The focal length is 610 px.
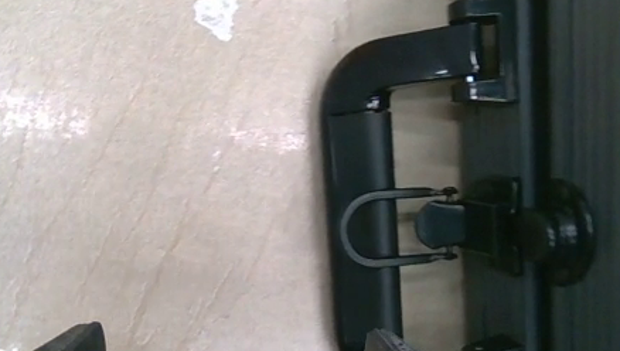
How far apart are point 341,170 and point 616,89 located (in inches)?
3.67

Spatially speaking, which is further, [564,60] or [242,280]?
[242,280]

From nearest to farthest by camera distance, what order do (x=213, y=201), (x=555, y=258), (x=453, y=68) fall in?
(x=555, y=258) → (x=453, y=68) → (x=213, y=201)

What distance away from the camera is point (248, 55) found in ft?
0.786

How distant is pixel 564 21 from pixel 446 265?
4.27 inches

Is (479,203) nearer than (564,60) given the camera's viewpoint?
No

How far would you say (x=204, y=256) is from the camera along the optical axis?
0.237 meters

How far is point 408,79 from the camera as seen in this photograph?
8.74 inches

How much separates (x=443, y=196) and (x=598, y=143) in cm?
7.6

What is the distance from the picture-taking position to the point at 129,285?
229mm

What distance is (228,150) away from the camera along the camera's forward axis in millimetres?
238

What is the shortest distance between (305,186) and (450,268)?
0.073 meters

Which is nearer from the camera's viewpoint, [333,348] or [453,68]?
[453,68]

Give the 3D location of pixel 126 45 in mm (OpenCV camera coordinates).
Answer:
(-68, -48, 228)

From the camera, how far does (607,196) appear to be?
18.0 cm

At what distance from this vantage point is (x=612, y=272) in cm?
17.9

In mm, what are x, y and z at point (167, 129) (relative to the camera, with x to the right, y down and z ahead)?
(-54, -17, 232)

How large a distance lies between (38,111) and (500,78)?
16.2 centimetres

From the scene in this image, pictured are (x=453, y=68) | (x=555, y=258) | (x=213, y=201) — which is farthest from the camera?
(x=213, y=201)

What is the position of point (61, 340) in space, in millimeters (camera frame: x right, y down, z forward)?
(-52, 34, 122)

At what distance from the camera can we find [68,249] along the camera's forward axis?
224 millimetres

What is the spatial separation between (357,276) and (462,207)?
4.6 centimetres

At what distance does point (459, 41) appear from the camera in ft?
0.710
